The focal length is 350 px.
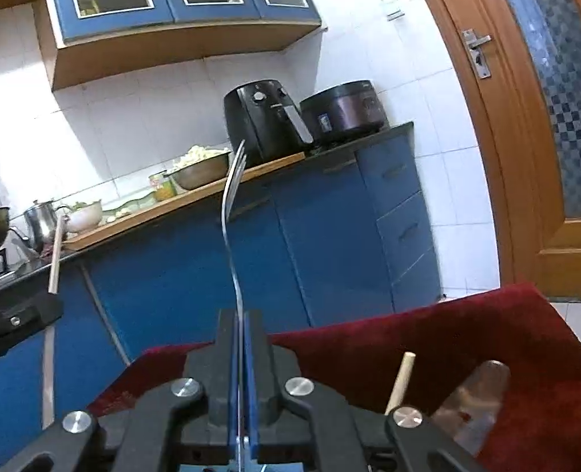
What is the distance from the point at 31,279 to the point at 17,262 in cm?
51.4

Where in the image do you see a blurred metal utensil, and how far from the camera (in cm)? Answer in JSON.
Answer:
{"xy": [479, 399], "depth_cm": 23.2}

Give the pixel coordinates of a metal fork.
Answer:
(226,203)

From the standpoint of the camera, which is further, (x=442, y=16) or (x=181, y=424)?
(x=442, y=16)

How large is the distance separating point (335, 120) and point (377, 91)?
283mm

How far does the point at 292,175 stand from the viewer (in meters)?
0.91

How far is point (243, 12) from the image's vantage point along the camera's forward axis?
3.488 feet

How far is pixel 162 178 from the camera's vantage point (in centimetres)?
111.2

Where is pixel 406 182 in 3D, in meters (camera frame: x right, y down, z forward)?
(0.452, -0.201, 1.289)

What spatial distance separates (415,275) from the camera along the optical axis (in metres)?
1.32

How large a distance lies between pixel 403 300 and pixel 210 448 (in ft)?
4.22

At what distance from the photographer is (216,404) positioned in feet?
0.25

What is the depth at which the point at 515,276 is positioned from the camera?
1.20 m

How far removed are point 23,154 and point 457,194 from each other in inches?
62.01

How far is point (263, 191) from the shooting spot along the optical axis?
844 mm

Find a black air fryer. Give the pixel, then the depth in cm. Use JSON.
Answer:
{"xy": [265, 119], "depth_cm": 108.4}

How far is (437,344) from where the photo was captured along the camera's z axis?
1.068 ft

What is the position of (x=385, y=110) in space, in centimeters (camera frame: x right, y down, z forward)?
(40.7, -51.4, 136.2)

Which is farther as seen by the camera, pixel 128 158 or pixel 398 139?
pixel 398 139

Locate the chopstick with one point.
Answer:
[56,251]

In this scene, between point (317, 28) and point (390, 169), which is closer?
point (390, 169)
